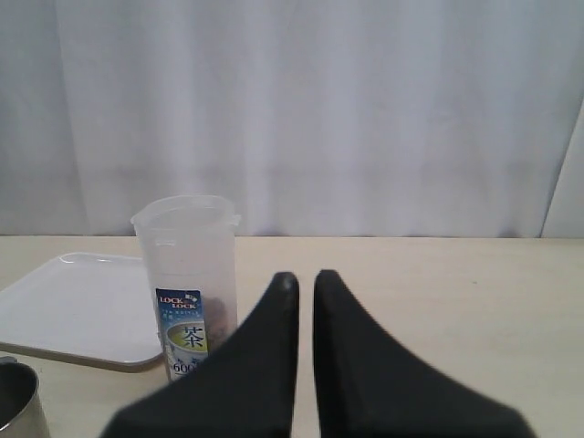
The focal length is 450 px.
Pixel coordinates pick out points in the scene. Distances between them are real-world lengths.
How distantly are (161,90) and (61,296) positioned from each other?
31.1 cm

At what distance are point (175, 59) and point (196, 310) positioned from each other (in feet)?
1.322

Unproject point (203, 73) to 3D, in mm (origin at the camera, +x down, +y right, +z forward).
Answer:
(-182, -127, 646)

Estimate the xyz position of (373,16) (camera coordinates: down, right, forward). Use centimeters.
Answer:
(-24.4, 10.9, 60.2)

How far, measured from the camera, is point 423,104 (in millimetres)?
647

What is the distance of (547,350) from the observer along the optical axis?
1.531 ft

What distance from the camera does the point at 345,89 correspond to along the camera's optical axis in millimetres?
644

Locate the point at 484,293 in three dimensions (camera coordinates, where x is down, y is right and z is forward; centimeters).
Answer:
(11.7, 24.4, 57.3)

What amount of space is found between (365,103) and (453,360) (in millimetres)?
364

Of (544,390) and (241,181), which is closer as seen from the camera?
(544,390)

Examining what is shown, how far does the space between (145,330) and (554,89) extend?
618mm

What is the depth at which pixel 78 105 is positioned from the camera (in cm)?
67.4

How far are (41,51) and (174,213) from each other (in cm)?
42.4

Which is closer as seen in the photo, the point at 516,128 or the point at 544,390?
the point at 544,390

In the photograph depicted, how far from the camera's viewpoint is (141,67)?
645 millimetres

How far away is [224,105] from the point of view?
0.663m

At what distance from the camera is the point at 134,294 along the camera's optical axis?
0.584 metres

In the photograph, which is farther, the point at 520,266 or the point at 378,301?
the point at 520,266

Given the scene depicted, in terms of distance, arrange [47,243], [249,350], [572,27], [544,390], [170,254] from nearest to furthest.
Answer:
[249,350] < [170,254] < [544,390] < [572,27] < [47,243]

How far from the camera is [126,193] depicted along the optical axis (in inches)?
28.84

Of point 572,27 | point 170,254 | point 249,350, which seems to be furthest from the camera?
point 572,27

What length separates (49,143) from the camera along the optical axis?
2.307 feet

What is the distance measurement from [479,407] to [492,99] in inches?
25.94
